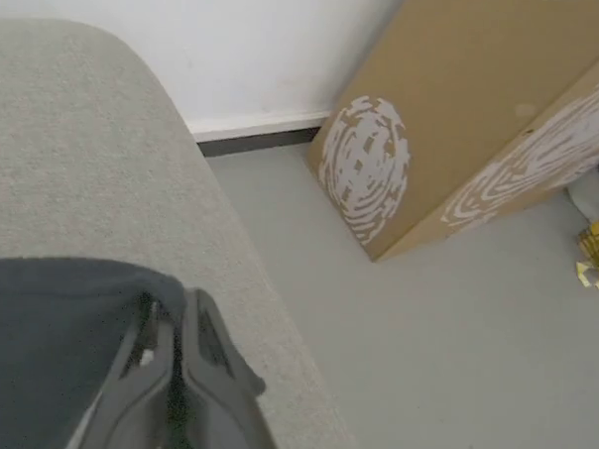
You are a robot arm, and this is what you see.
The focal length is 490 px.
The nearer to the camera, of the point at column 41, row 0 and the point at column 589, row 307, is the point at column 41, row 0.
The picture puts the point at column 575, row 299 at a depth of 1012 mm.
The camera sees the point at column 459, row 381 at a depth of 810 mm.
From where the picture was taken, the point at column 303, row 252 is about 827 mm away.
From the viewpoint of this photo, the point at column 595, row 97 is 716 mm away.
